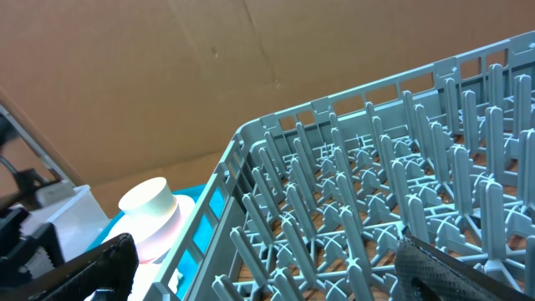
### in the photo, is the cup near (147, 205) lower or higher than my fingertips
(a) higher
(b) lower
(a)

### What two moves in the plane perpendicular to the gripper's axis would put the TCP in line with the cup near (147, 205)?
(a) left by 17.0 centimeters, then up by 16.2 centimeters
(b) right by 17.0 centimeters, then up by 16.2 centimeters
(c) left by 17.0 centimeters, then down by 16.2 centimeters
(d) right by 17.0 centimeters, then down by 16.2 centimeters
(c)

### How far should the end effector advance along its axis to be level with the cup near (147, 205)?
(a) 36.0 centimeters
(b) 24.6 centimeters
(b)

